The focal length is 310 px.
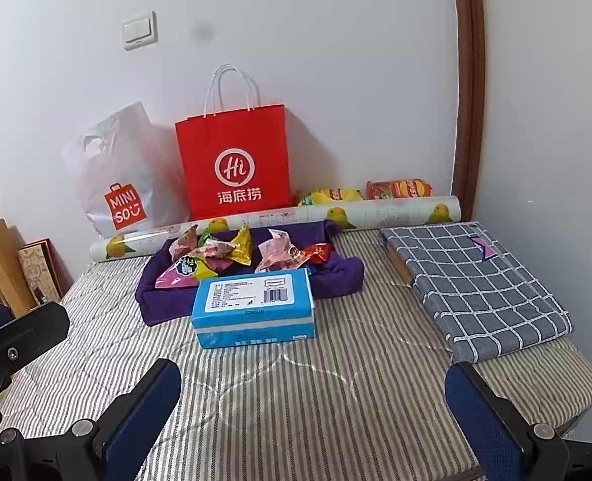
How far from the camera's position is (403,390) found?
1.004ft

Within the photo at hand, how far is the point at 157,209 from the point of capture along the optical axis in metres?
0.64

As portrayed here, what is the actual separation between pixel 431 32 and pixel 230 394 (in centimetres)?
85.6

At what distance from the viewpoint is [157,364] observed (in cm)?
9.8

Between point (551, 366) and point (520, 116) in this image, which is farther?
point (520, 116)

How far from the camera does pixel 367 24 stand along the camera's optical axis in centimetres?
59.4

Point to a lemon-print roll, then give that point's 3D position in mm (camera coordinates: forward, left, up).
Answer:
[277, 222], at (640, 38, 38)

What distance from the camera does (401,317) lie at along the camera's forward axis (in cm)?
41.7

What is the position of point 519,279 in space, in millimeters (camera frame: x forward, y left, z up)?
(422, -373, -57)

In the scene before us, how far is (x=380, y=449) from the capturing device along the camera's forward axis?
246mm

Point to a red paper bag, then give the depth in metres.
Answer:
(234, 165), 0.636 metres

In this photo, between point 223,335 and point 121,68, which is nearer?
point 223,335

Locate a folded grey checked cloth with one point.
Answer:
[474, 282]

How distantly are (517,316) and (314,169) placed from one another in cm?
56.8

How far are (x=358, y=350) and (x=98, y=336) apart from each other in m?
0.41

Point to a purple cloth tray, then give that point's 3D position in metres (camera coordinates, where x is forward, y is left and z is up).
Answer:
[160, 303], at (0.445, 0.210, -0.092)

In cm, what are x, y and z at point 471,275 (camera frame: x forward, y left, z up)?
(45.4, -28.8, -5.2)

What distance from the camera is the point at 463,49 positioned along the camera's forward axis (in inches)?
23.61

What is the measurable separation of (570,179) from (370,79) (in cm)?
49.4

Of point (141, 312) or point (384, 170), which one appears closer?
point (141, 312)

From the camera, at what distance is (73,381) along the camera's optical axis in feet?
1.09

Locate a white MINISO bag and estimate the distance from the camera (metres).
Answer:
[120,181], 0.594 metres

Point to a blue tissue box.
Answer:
(253, 308)
